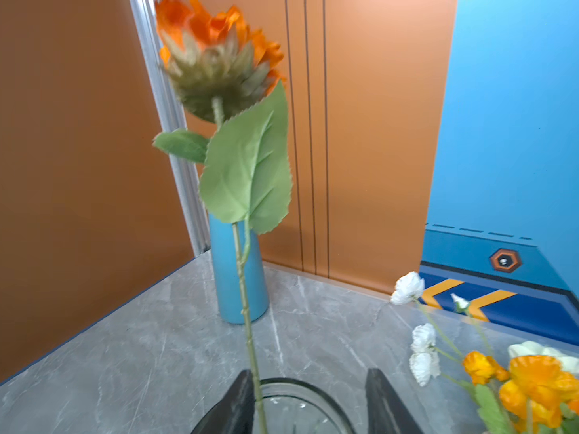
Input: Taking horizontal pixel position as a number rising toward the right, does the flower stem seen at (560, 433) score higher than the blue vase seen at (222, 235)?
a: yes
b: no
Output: a: yes
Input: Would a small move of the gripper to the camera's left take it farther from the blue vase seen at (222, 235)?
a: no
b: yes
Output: a: no
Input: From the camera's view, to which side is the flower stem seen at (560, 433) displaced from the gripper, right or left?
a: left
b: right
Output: b: right
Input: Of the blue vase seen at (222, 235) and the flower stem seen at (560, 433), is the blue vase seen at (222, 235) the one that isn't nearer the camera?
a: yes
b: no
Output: a: yes
